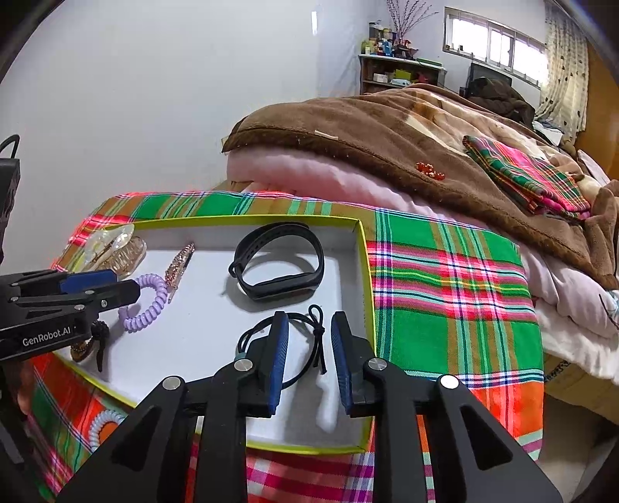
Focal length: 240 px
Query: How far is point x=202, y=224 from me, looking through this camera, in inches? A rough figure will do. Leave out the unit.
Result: 7
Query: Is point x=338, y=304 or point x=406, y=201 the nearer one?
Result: point x=338, y=304
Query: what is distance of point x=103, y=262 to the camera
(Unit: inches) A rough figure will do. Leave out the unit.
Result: 6
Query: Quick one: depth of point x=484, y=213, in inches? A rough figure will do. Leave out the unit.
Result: 11
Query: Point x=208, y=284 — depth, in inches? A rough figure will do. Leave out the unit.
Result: 7
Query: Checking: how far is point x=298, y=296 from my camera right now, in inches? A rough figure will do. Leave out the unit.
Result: 7
